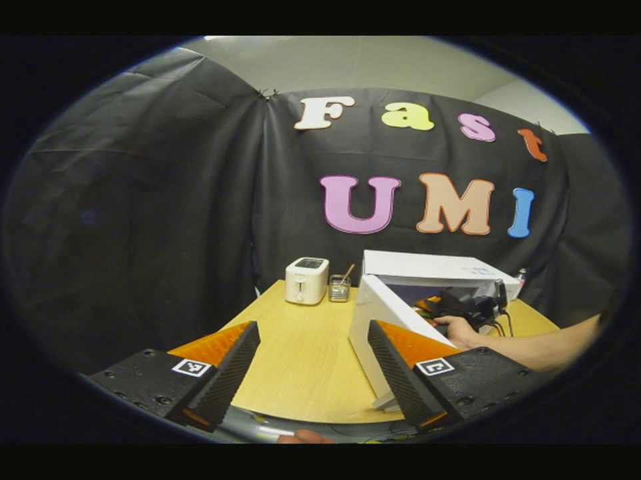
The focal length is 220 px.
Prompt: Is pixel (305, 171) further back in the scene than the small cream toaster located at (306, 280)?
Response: Yes.

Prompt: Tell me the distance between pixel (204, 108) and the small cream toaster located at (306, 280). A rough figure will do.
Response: 77 centimetres.

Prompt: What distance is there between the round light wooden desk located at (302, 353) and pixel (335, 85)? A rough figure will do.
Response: 115 centimetres.

